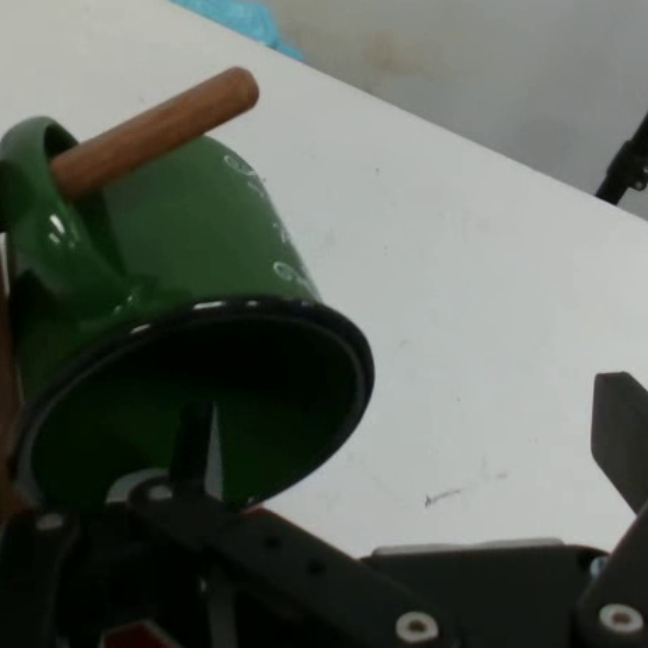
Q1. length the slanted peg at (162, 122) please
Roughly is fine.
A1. Taking its longest dimension, the slanted peg at (162, 122) measures about 4 cm.

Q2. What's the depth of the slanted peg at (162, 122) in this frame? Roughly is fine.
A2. From where the picture was taken, the slanted peg at (162, 122) is about 17 cm away.

